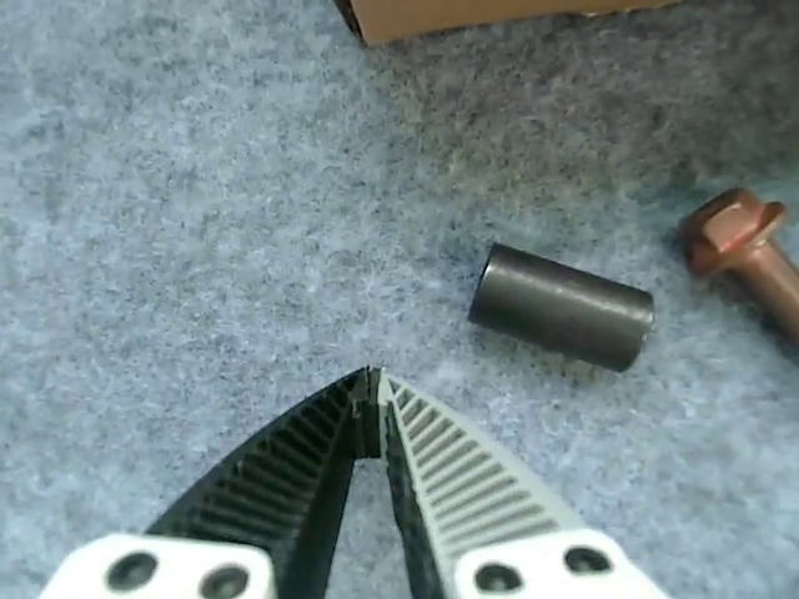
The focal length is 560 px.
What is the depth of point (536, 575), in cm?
7.0
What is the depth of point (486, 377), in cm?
12.1
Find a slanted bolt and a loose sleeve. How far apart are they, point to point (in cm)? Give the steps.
Slanted bolt: at (730, 230), depth ≈ 10.0 cm
Loose sleeve: at (563, 307), depth ≈ 10.4 cm
Difference across the image ≈ 3.1 cm
Depth difference = 10.4 - 10.0 = 0.4 cm
Total distance = √(difference across the image² + depth difference²) = √(3.1² + 0.4²) = 3.1 cm
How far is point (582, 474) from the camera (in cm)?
12.1
